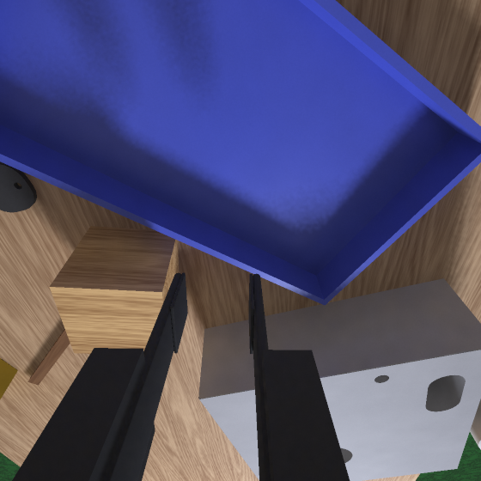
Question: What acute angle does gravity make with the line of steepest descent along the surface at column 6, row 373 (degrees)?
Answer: 0 deg

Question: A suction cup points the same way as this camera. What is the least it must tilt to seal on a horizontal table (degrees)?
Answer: 36 deg

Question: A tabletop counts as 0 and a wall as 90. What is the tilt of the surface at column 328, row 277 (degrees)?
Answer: 90 deg

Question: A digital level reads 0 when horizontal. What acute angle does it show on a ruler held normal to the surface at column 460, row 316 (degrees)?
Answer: 0 deg

